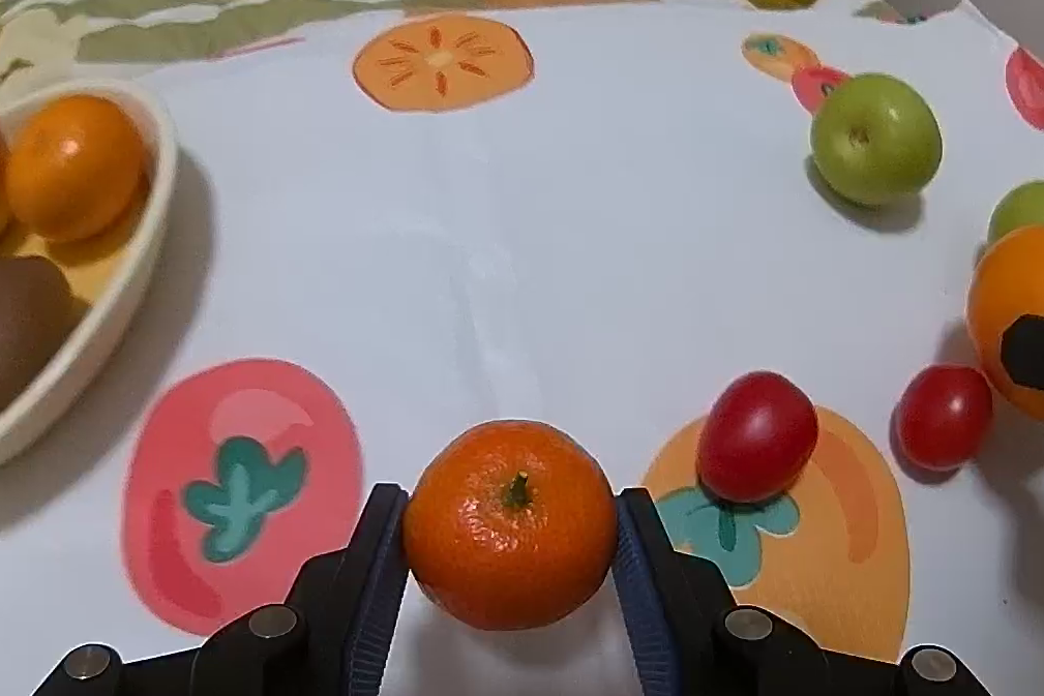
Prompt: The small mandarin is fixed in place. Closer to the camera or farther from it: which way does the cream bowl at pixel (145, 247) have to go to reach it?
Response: Closer

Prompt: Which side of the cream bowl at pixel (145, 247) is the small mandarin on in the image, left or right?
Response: Right

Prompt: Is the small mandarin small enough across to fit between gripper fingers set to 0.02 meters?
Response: No

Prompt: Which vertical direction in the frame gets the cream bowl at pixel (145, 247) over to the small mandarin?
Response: Down

